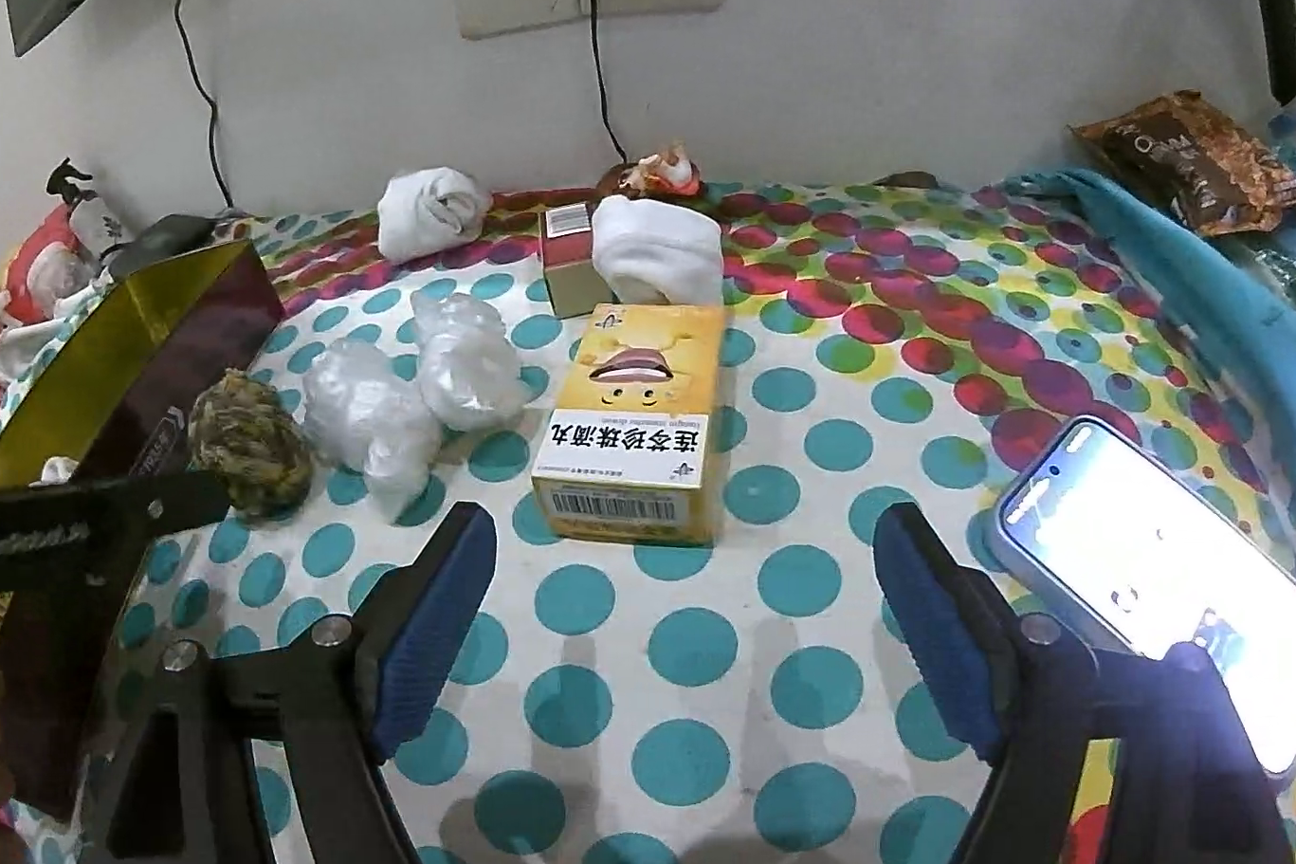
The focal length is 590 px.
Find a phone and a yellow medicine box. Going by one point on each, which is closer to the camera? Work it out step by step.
Phone: at (1146, 569), depth ~ 12.8 cm
Yellow medicine box: at (619, 470), depth ~ 16.1 cm
Depths: 12.8 < 16.1
Answer: phone
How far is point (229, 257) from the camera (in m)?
0.281
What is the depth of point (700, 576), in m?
0.165
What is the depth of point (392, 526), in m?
0.184
